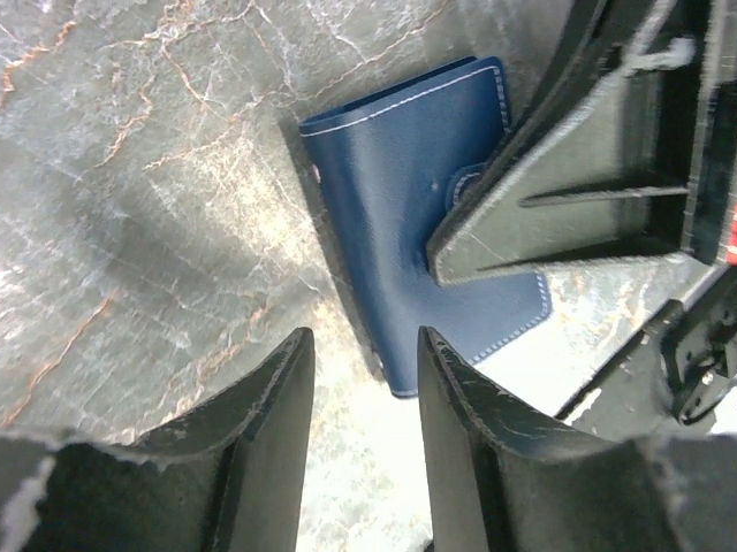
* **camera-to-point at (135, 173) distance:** 13.7cm
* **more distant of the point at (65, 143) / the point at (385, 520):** the point at (385, 520)
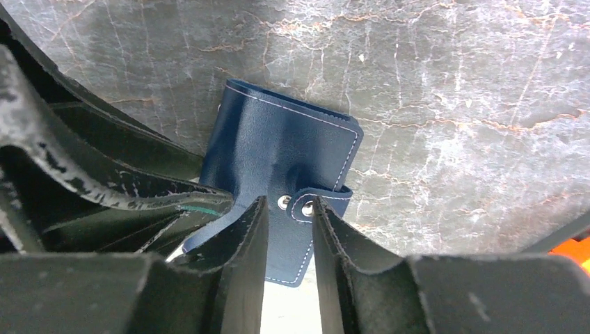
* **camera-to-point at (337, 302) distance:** 6.4cm
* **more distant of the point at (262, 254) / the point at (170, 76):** the point at (170, 76)
